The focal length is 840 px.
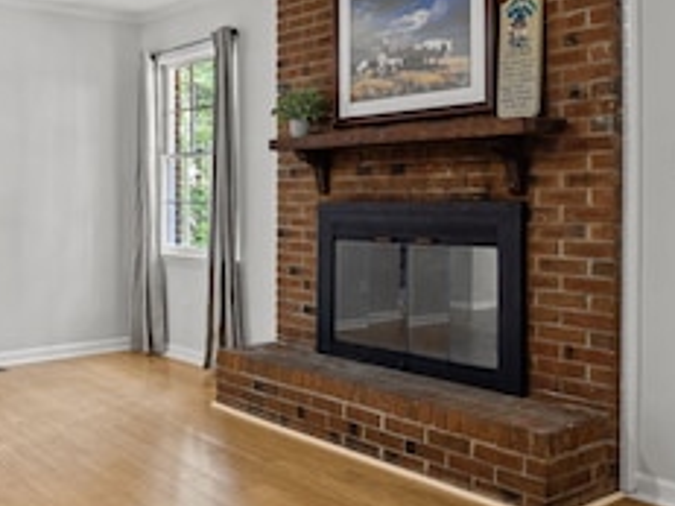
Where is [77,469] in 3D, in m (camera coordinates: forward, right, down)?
(3.30, -1.06, 0.87)

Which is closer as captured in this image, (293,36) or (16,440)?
(16,440)

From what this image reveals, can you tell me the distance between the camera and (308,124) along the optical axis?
14.2 feet

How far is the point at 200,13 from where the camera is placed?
536 cm

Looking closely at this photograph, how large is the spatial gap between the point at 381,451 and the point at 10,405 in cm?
201

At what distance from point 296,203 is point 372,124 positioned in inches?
28.8

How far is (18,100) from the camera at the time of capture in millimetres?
5196

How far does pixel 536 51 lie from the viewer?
11.3 feet

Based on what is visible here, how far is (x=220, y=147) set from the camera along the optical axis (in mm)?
5066

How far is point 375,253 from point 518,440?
1.36 m

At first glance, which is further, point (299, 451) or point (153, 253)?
point (153, 253)

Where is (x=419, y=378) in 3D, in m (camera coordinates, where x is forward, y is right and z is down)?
(3.80, 0.33, 0.55)

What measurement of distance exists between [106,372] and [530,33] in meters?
3.14

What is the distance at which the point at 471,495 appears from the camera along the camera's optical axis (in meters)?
3.18

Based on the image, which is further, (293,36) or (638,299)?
(293,36)

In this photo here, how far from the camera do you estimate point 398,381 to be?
3.71 m

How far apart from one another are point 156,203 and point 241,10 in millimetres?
1470

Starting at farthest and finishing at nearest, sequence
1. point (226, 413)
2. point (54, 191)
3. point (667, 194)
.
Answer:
1. point (54, 191)
2. point (226, 413)
3. point (667, 194)

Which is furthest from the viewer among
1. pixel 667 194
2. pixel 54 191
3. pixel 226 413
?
pixel 54 191

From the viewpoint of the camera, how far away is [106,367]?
5.21 m

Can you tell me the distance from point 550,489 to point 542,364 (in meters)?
0.63

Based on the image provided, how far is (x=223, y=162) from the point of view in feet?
16.6

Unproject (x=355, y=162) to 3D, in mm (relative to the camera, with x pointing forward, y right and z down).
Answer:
(4271, 62, -458)
